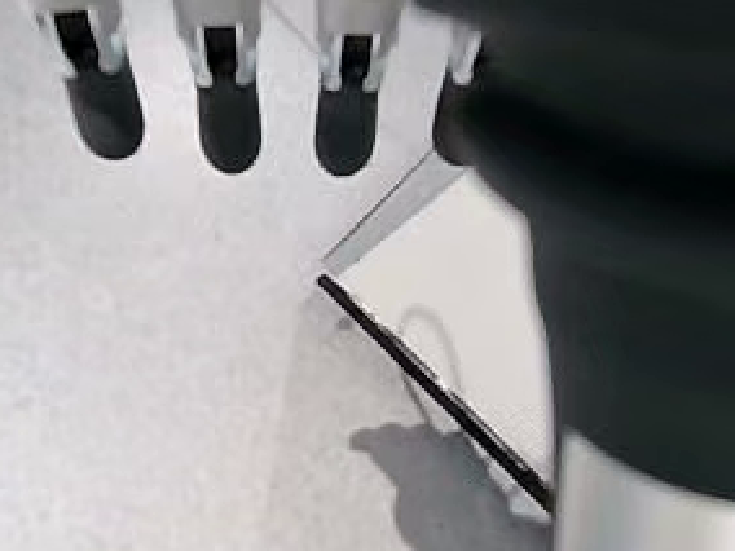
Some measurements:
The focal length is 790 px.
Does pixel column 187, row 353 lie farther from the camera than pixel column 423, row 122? No
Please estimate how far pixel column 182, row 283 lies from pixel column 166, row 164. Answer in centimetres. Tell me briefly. About 9.6 centimetres, straight-line.
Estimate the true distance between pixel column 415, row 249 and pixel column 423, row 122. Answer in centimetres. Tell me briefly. Best guess: 21.7 centimetres.
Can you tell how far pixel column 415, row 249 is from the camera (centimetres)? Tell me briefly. About 49.9 centimetres from the camera.
